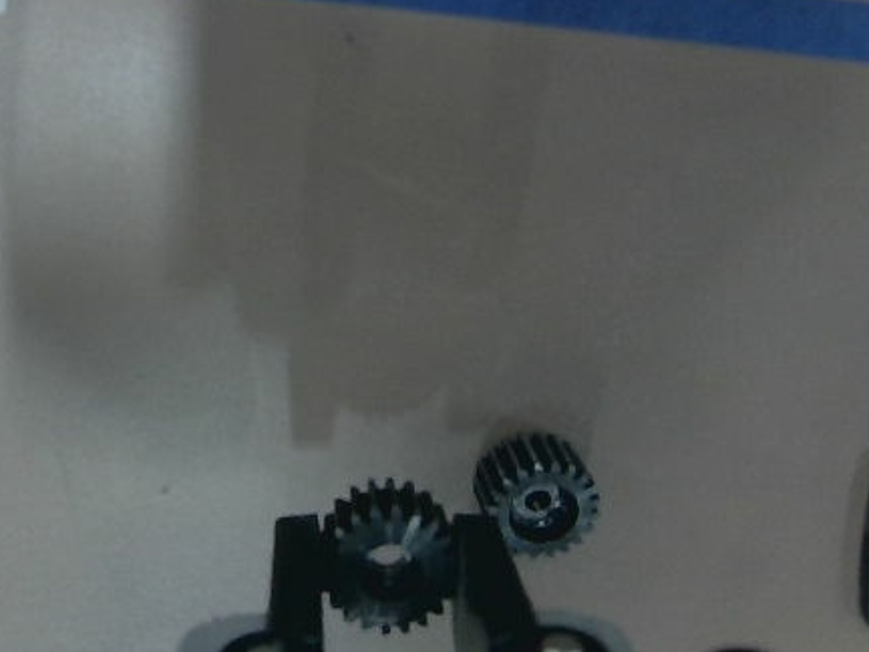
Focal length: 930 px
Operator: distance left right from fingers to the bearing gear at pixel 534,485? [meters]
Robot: right 0.028 m
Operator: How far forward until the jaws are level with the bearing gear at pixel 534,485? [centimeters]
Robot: approx. 1.4 cm
